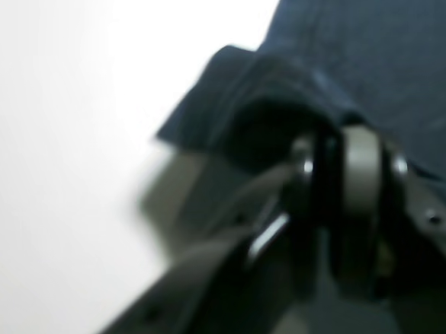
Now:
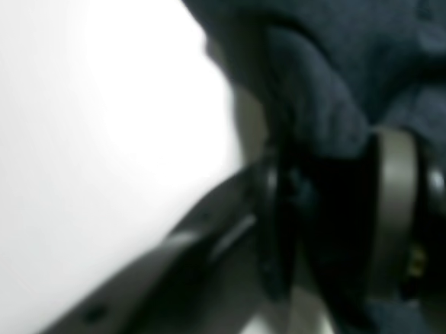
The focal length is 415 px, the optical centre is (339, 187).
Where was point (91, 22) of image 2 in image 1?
out of view
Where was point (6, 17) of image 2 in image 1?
out of view
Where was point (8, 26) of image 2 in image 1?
out of view
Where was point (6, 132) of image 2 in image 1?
out of view
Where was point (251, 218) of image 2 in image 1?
on the gripper
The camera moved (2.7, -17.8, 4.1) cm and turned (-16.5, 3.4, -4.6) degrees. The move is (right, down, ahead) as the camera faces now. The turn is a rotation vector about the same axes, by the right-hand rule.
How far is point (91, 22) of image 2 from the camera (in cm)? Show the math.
Match in image 1: out of view, so can't triangulate
Depth ≈ 10.7 cm
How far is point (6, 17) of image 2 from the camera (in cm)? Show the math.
Match in image 1: out of view, so can't triangulate
Depth ≈ 9.9 cm
